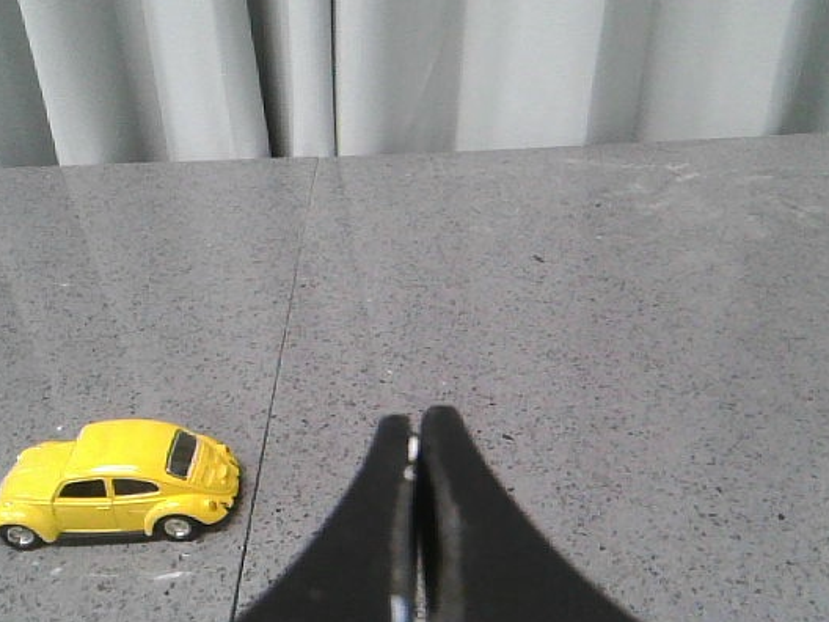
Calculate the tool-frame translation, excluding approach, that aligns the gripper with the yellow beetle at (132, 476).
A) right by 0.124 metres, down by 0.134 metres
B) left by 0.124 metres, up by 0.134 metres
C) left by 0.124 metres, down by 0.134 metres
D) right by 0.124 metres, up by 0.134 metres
C) left by 0.124 metres, down by 0.134 metres
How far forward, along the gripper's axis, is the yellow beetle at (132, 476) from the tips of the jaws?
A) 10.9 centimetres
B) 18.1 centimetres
B) 18.1 centimetres
